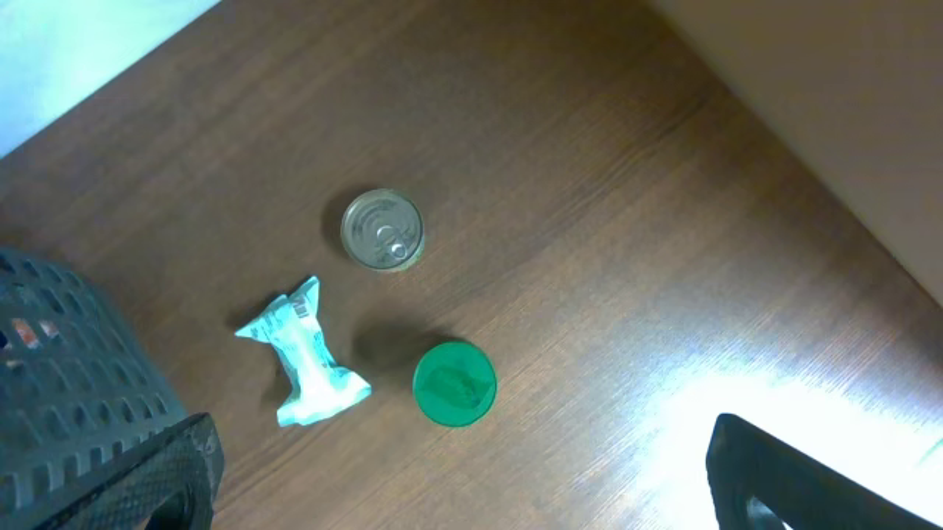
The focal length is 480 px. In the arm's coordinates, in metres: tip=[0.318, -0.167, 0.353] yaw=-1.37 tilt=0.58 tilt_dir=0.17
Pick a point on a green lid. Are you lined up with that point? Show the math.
Green lid: pixel (453, 380)
Going straight down, the gripper lands at: (463, 364)
Gap right in the picture ≈ -0.008 m
Gap up in the picture ≈ -0.012 m
Picture right, in the arm's axes = (cos(yaw), sin(yaw)) = (cos(-1.37), sin(-1.37)) = (0.199, -0.980)
Picture up, in the arm's axes = (-sin(yaw), cos(yaw)) = (0.980, 0.199)
Move = gap right × picture right + gap up × picture up = -0.008 × (0.199, -0.980) + (-0.012) × (0.980, 0.199) = (-0.013, 0.005) m
New position = tip + move = (0.318, -0.167) + (-0.013, 0.005) = (0.305, -0.162) m
Length of the move = √((-0.013)² + 0.005²) = 0.014 m
Lined up (within 0.02 m)? 0.014 < 0.02, so yes
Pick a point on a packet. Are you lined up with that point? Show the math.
Packet: pixel (329, 389)
Going straight down, the gripper lands at: (463, 364)
Gap right in the picture ≈ -0.116 m
Gap up in the picture ≈ -0.023 m
Picture right, in the arm's axes = (cos(yaw), sin(yaw)) = (cos(-1.37), sin(-1.37)) = (0.199, -0.980)
Picture up, in the arm's axes = (-sin(yaw), cos(yaw)) = (0.980, 0.199)
Move = gap right × picture right + gap up × picture up = -0.116 × (0.199, -0.980) + (-0.023) × (0.980, 0.199) = (-0.046, 0.109) m
New position = tip + move = (0.318, -0.167) + (-0.046, 0.109) = (0.272, -0.058) m
Length of the move = √((-0.046)² + 0.109²) = 0.118 m
Lined up (within 0.02 m)? 0.118 ≥ 0.02, so no
